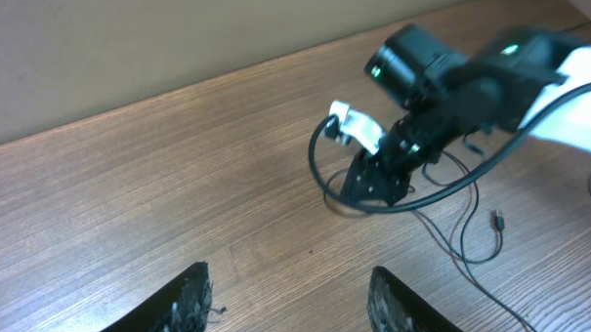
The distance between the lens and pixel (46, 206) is four hundred thirty-five millimetres.
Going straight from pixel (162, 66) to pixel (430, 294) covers five hundred twenty-eight millimetres.
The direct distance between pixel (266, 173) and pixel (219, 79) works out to one hundred ninety-seven millimetres.
